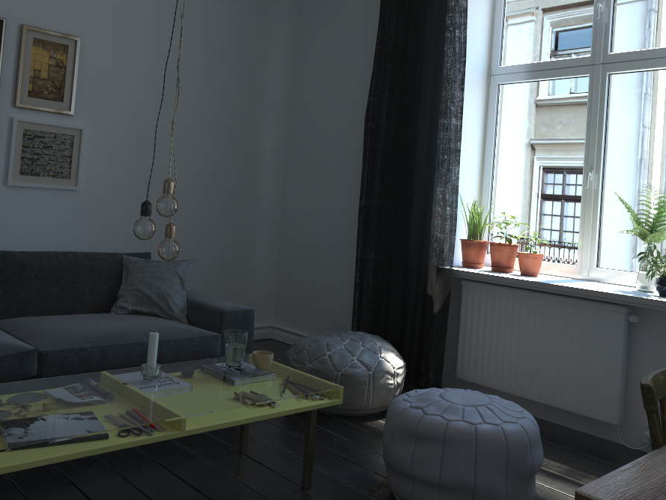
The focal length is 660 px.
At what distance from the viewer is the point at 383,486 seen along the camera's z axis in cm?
273

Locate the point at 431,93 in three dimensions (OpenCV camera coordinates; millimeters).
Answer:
(617, -974, 4033)

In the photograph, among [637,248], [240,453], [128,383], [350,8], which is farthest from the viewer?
[128,383]

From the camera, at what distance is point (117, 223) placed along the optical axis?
4383 mm

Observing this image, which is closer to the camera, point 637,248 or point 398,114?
point 637,248

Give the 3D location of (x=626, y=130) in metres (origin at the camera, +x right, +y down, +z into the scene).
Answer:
(1.71, -0.70, 3.79)

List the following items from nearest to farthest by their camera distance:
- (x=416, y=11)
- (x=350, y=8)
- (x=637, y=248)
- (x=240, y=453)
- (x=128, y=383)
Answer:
(x=240, y=453)
(x=637, y=248)
(x=416, y=11)
(x=350, y=8)
(x=128, y=383)

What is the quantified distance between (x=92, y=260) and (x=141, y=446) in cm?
137

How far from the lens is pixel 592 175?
3912 mm

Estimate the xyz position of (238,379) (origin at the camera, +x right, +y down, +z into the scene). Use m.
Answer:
(-1.52, 2.07, 10.92)

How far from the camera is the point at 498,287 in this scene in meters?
3.88

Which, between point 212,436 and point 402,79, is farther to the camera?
point 402,79

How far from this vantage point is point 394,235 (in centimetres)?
423

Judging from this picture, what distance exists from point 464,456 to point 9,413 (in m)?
9.43

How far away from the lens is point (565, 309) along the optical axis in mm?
3586

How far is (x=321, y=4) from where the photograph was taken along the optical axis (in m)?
5.00

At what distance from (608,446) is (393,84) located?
2.44m

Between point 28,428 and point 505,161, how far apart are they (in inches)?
334

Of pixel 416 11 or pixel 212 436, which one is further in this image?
pixel 416 11

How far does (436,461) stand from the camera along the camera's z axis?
2.43 meters

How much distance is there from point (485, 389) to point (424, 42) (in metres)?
2.17

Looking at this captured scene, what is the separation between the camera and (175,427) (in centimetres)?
216

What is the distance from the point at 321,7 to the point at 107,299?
272cm
